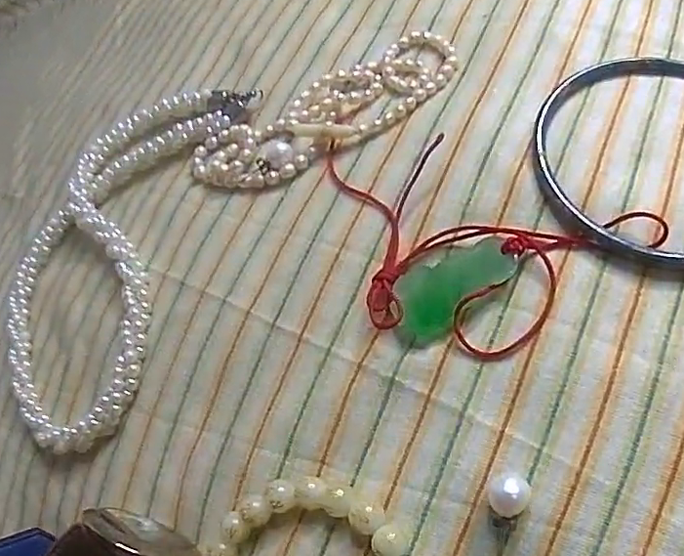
[request] Where in the image do you see a loose pearl, and how far from the camera (in centimetres)?
[reply] (510,495), 11.0 cm
